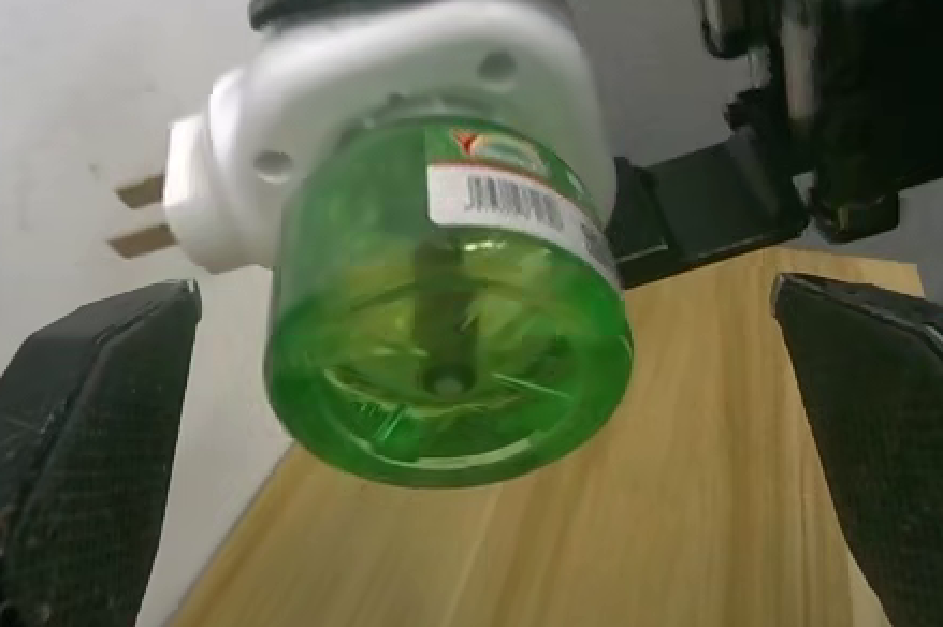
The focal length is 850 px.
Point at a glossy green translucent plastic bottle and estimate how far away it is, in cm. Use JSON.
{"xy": [450, 348], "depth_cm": 9.9}
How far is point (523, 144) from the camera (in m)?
0.106
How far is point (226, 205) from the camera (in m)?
0.120
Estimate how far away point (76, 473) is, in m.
0.067
